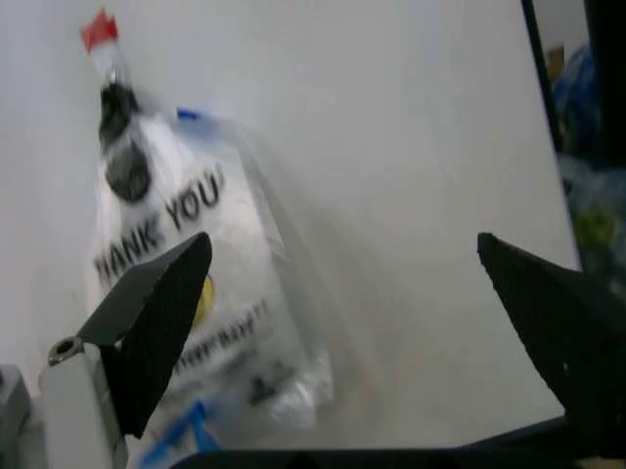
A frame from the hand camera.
**Question:** the depth at the surface at <444, 259>?
**Answer:** 43.0cm

**Question:** How far is the surface at <149, 44> from where the picture was taken?
**Answer:** 44.2cm

**Question:** Give the depth of the surface at <310, 319> relative to the camera.
**Answer:** 44.0cm

**Question:** How far is the surface at <169, 136> from where the picture was taken?
**Answer:** 42.5cm

**Question:** Camera distance of the surface at <516, 434>?
**Answer:** 45.8cm

**Question:** Tell me how far into the scene the surface at <234, 246> sits, measured from the camera.
**Answer:** 40.6cm

**Question:** depth of the surface at <249, 150>
**Answer:** 44.3cm

